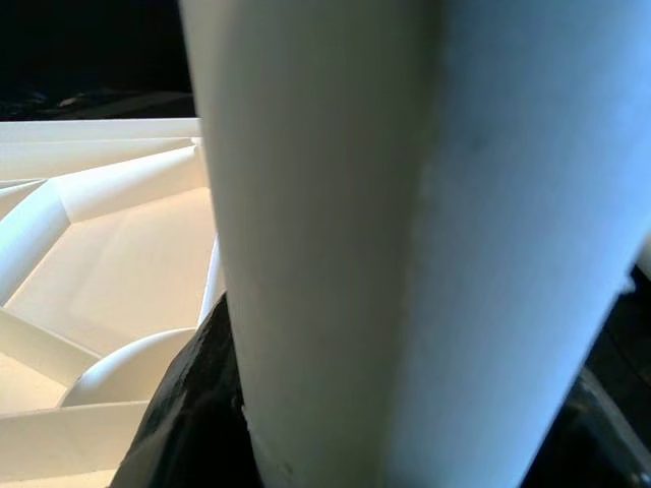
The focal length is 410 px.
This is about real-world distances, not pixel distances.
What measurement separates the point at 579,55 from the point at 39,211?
290 mm

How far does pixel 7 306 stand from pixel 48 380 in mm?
57

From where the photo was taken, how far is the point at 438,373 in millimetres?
53

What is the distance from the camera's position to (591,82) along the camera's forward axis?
0.136 feet

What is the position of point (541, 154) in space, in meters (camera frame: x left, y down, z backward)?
(-0.023, -0.009, -0.043)

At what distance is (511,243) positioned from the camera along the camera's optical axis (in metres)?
0.047

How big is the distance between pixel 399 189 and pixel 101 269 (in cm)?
22.8

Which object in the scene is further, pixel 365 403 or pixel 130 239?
pixel 130 239

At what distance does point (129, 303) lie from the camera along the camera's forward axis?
20.3 centimetres

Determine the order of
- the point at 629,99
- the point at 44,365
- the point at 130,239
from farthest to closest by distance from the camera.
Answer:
the point at 130,239 > the point at 44,365 > the point at 629,99

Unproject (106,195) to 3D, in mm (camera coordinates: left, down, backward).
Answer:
(151, -30, -281)

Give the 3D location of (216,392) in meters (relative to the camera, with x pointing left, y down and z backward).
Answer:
(0.016, 0.023, -0.061)

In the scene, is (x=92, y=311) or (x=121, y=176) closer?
(x=92, y=311)

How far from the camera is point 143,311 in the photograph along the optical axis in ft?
0.649

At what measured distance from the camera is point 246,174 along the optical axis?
2.14 inches

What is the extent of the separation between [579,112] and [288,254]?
0.036m

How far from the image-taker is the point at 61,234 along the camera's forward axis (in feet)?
0.847

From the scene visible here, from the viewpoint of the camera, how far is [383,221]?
0.046 meters

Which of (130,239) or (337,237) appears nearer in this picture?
(337,237)

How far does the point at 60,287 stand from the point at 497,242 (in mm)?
230

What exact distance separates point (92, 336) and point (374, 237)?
0.582 ft

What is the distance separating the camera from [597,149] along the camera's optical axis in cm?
4.5

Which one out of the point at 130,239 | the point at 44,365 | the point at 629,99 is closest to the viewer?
the point at 629,99
